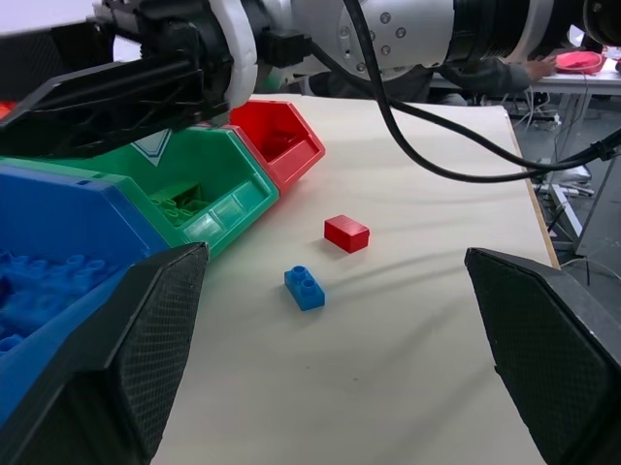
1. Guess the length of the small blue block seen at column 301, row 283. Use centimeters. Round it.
3 centimeters.
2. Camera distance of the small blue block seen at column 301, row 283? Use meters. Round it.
0.24 meters.
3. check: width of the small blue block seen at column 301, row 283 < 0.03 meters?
Yep.
